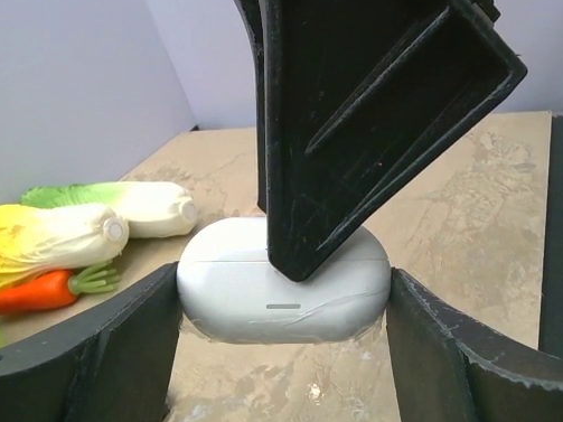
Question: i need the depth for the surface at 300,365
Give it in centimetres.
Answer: Maybe 36.1 cm.

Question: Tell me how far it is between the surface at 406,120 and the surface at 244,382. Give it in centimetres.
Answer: It's about 30.9 cm.

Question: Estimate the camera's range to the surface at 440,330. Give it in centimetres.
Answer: Depth: 9.3 cm.

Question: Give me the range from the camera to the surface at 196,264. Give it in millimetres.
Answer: Estimated at 132 mm.

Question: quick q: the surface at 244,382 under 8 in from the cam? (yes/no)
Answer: No

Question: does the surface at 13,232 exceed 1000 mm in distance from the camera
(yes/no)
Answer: No

